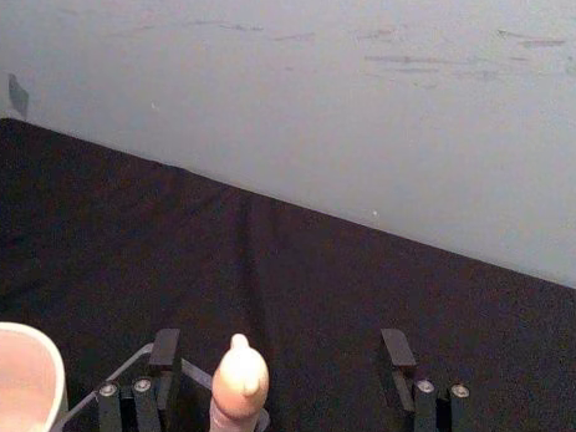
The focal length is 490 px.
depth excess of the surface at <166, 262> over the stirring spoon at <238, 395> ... 29.6 centimeters.
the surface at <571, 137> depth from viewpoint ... 33.4 centimeters.
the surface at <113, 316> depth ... 38.6 centimeters.
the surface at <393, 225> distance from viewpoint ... 45.8 centimeters.
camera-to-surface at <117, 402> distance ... 12.8 centimeters.
